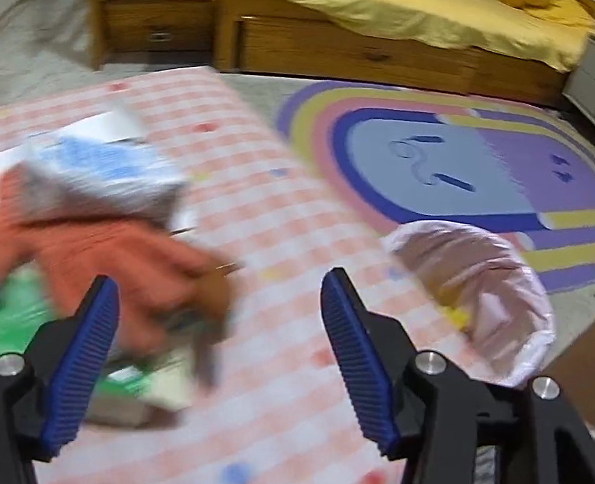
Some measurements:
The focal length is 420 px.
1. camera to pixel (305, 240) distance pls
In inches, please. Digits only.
12
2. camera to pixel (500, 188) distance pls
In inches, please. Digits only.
45
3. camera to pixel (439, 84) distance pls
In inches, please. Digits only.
58
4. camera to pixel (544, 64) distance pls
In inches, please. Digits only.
58
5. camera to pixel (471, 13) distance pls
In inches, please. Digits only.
52
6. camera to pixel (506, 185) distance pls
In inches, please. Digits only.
46
